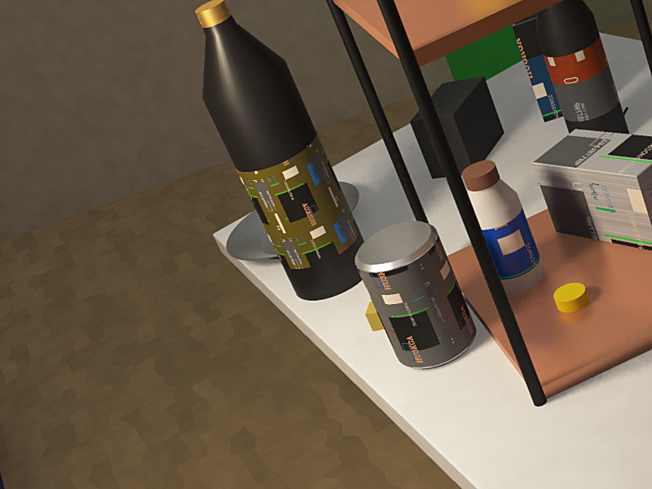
Question: Less than 42 cm between the lens and the bottle at 504,227? Write 1 for yes and 0 for no.
Answer: 0

Question: State how much farther from the camera the box at 461,124 is than the cap at 570,297. (Unit: centimeters)
Answer: 31

Question: Is the spot at 641,220 more remote from the camera than the spot at 435,7? Write 1 for yes and 0 for no.
Answer: 1

Question: Straight-line distance, the box at 461,124 to the spot at 72,36 in centimeters?
Answer: 297

Question: If I'm looking through this camera, how far away is the spot at 564,270 in centimeters?
Answer: 99

Question: Say how far the cap at 570,297 is from the bottle at 504,227. (Unit: centimeters)
Answer: 8

